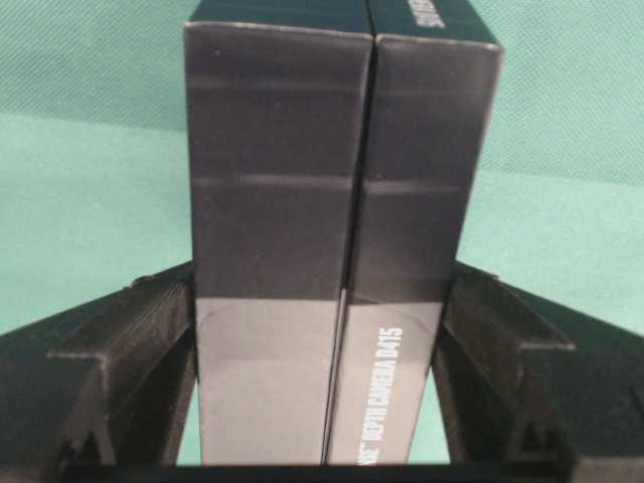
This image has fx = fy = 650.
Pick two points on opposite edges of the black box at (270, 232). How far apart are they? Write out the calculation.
Real span: about 3.0 cm
Opposite edges: (193, 232), (348, 232)
Span in pixels = 348 - 193 = 155 px
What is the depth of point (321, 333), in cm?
13.9
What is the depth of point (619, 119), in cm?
22.6
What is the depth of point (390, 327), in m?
0.14
